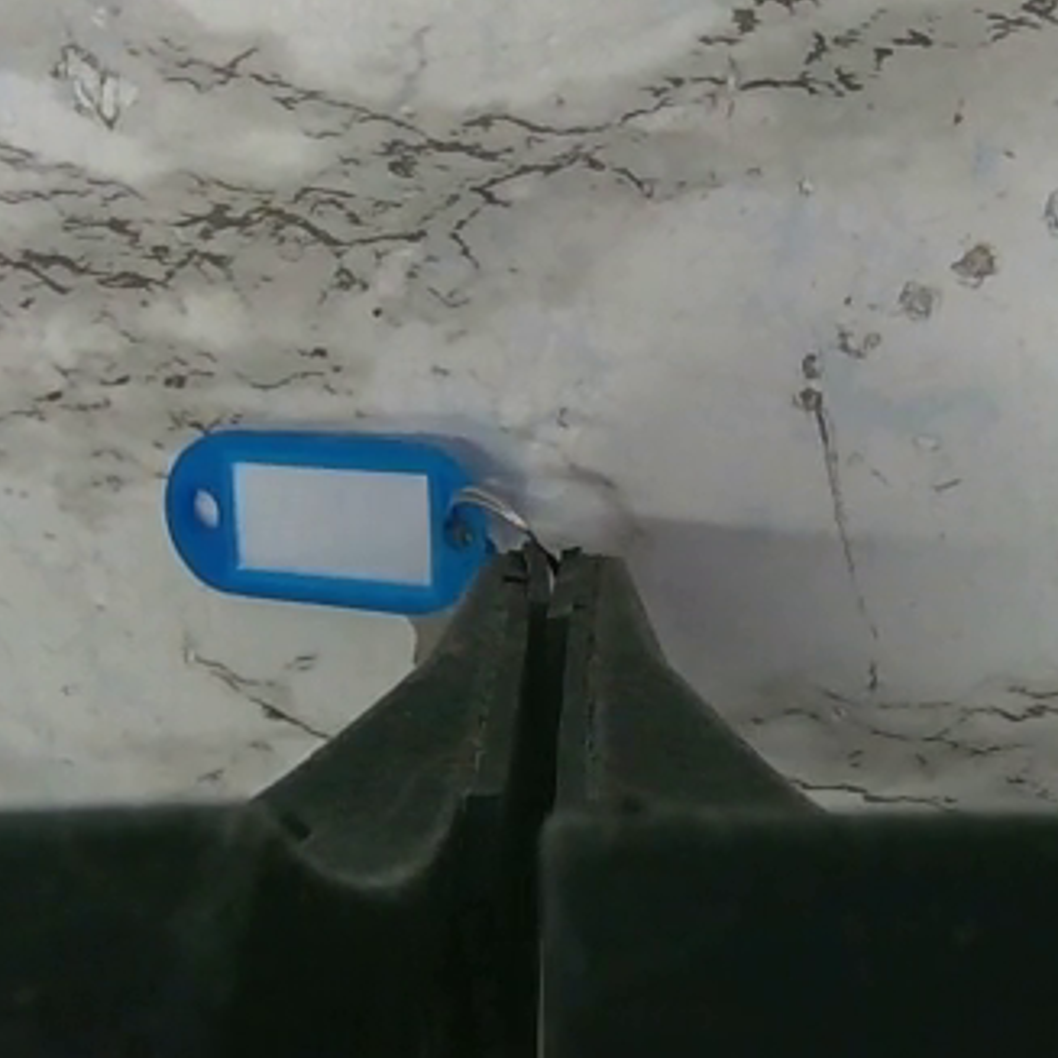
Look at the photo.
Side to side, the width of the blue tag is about 23 millimetres.
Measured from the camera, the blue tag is 162 millimetres away.
